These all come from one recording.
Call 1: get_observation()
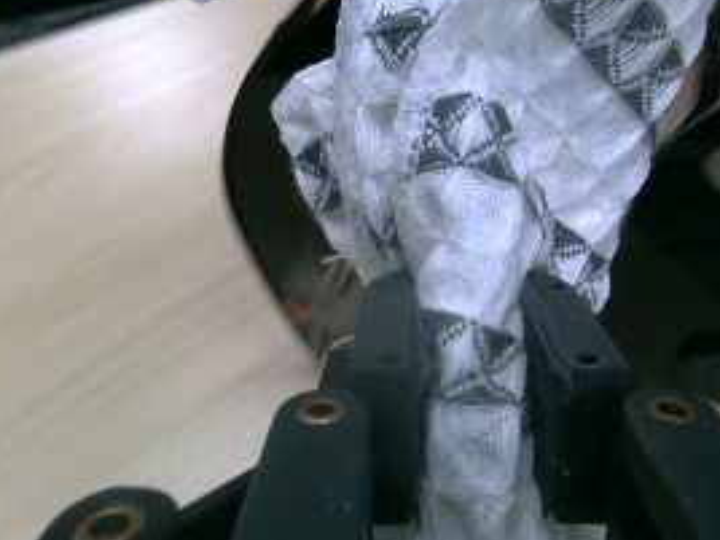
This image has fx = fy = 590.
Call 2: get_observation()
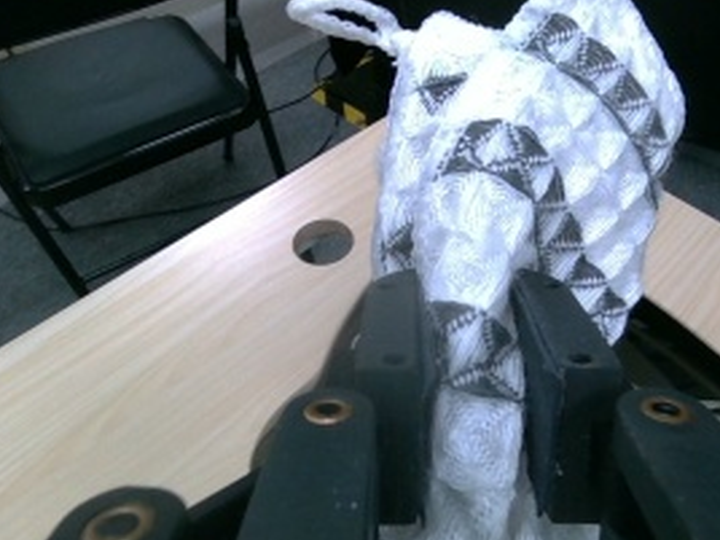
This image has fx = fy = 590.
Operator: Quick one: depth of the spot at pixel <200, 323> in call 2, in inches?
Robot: roughly 17in
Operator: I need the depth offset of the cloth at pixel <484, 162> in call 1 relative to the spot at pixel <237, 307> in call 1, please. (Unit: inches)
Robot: roughly -9in
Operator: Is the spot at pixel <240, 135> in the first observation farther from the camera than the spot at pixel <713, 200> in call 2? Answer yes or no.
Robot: no
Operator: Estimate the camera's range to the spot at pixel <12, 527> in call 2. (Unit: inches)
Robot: roughly 14in
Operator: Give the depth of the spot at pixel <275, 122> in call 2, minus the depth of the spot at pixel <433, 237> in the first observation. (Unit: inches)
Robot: 65in
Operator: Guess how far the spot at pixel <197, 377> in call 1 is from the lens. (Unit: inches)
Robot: roughly 11in
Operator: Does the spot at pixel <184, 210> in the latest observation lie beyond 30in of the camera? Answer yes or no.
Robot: yes
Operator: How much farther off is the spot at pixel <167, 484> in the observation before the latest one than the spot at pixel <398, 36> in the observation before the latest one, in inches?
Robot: roughly 7in
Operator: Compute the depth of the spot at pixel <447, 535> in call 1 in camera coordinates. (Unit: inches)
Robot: roughly 3in
